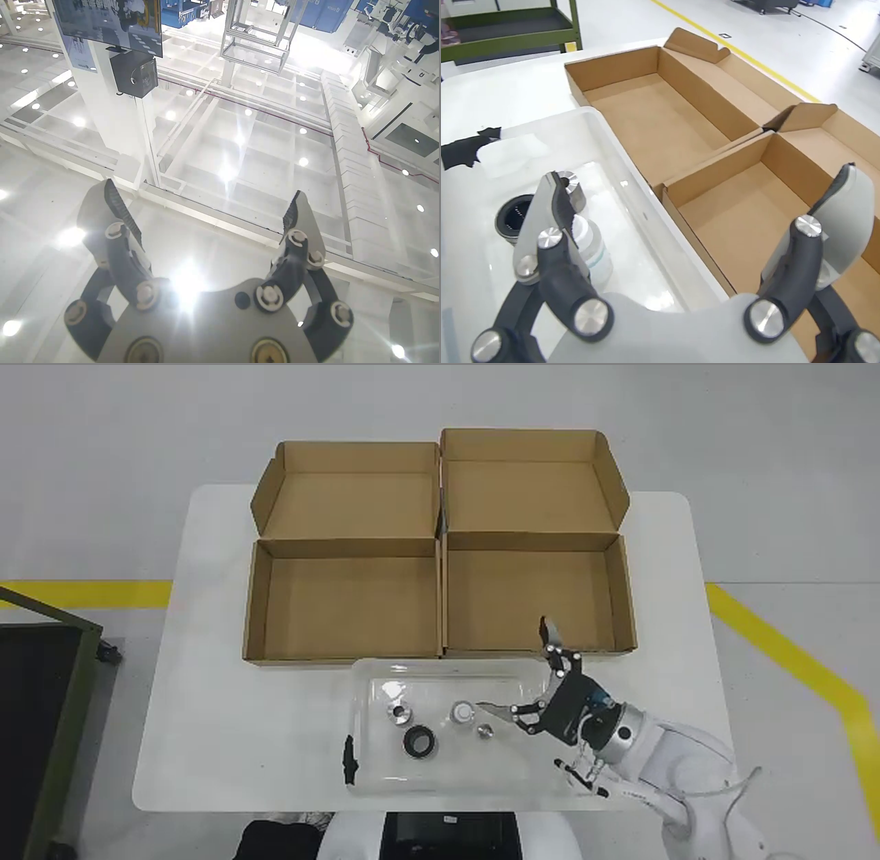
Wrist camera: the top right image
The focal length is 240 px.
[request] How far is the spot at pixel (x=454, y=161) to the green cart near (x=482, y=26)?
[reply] 1125 mm
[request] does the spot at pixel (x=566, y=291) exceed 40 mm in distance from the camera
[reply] yes
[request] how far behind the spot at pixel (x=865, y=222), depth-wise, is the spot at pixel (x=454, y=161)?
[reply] 207 mm
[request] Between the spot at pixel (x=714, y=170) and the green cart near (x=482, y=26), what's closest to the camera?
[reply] the spot at pixel (x=714, y=170)
